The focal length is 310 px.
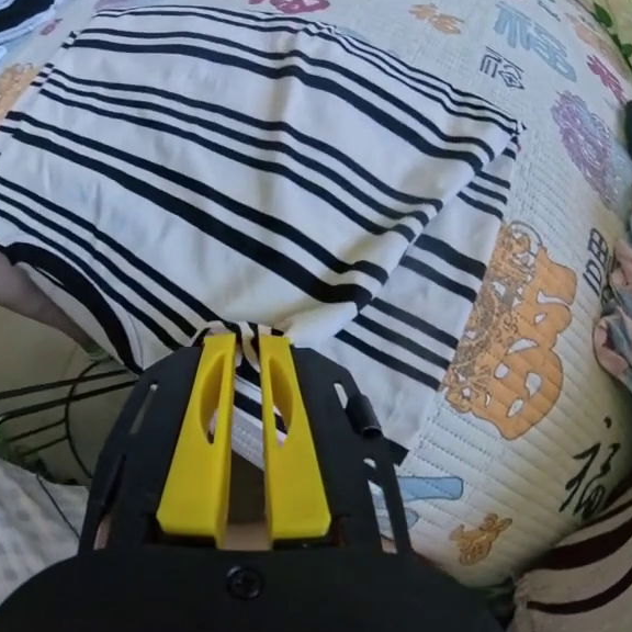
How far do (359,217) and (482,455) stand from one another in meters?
0.19

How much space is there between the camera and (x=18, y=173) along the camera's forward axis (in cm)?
20.2

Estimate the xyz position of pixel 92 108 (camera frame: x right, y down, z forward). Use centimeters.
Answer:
(-20.6, -21.7, 21.4)

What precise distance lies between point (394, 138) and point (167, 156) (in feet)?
0.57

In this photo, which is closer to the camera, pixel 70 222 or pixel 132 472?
pixel 132 472

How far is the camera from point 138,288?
19.6 cm

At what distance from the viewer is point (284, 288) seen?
194 millimetres

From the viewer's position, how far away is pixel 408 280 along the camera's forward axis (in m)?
0.21

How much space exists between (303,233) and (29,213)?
0.865ft

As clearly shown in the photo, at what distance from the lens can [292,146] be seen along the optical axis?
0.20m

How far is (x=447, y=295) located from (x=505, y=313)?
56mm

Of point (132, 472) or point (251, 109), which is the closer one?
point (132, 472)

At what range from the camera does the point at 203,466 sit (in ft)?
0.21

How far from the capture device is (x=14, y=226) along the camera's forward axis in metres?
0.20

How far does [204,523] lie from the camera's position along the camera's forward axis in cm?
5.1

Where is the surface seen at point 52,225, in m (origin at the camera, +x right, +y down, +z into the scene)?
(-0.228, -0.089, 0.201)

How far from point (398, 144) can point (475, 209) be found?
75mm

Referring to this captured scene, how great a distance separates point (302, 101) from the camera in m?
0.20

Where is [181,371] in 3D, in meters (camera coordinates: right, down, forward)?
(-0.043, 0.018, 0.091)

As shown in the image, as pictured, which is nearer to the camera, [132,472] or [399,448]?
[132,472]

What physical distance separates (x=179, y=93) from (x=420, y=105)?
20.0cm
